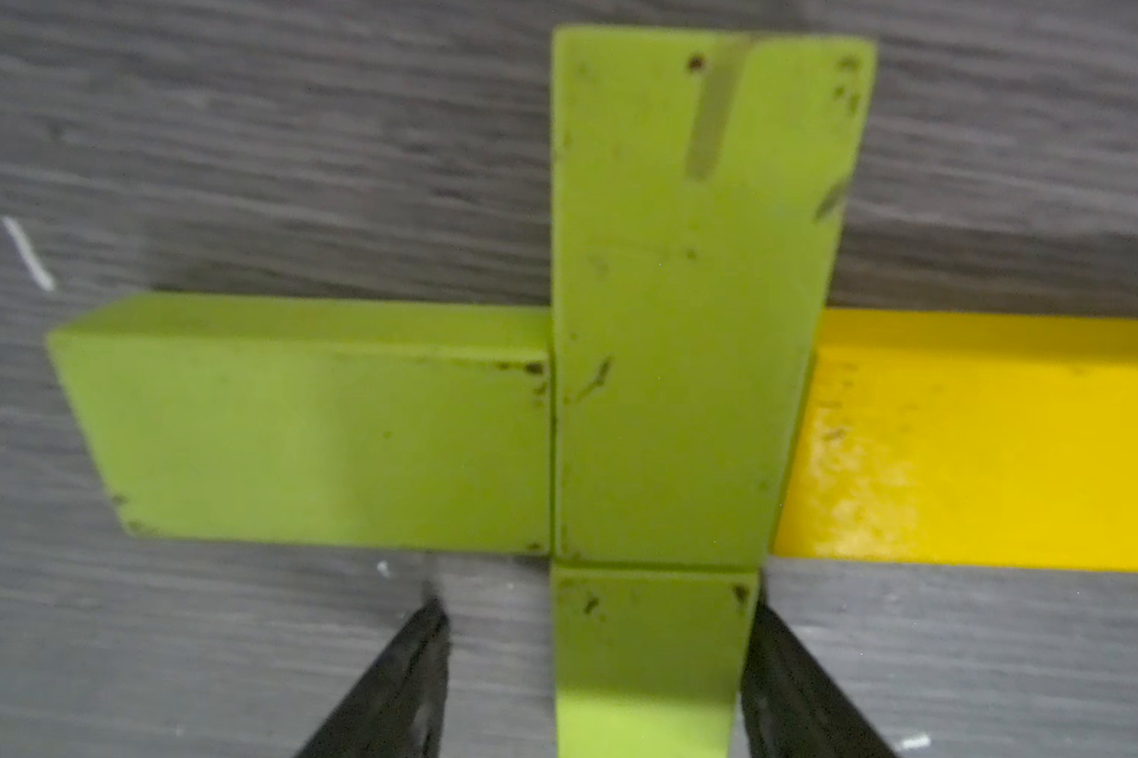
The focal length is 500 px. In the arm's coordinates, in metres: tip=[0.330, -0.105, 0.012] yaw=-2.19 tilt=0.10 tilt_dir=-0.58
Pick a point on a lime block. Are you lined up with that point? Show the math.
Lime block: pixel (649, 687)
Spot straight below the gripper: (584, 640)
Gap right in the image: about 0.010 m
Gap up in the image: about 0.010 m, after correcting for the viewing angle (in raw pixels, the point is below the landing spot)
Image right, in the arm's axes = (cos(yaw), sin(yaw)) = (cos(-2.19), sin(-2.19)) = (-0.580, -0.814)
Image up, in the arm's axes = (-sin(yaw), cos(yaw)) = (0.814, -0.580)
Move = gap right * image right + gap up * image up = 0.010 * (-0.580, -0.814) + 0.010 * (0.814, -0.580) = (0.002, -0.014) m
Goal = tip + move = (0.330, -0.105) + (0.002, -0.014) = (0.332, -0.119) m
Distance to move = sqrt(0.002^2 + (-0.014)^2) = 0.014 m
Lined up (within 0.02 m)? 0.014 < 0.02, so yes
